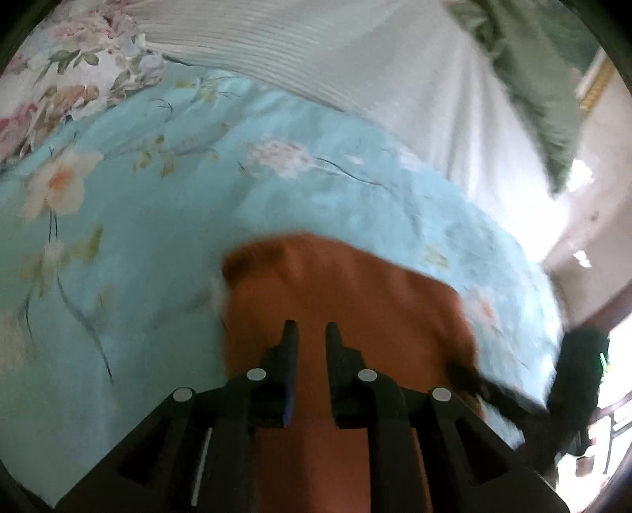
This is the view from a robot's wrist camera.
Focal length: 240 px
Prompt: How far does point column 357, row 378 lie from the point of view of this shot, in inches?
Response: about 2.9 in

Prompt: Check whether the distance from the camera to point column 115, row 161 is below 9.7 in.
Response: yes

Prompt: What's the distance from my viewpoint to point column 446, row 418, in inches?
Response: about 2.0 in

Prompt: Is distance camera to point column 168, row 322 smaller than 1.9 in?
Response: no

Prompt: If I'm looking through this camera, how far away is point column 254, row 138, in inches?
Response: about 8.4 in

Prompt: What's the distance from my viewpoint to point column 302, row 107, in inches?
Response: about 10.7 in

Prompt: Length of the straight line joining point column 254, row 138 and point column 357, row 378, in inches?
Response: about 9.0 in

